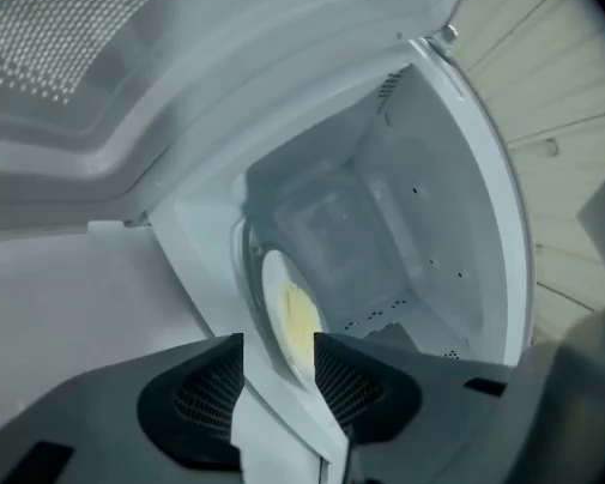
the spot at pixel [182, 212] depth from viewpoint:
0.100m.
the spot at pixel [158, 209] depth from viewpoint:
0.094m.
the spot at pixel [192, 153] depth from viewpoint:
0.075m.
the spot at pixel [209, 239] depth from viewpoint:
0.115m.
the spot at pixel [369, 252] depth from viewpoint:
0.355m.
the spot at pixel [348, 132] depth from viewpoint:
0.171m.
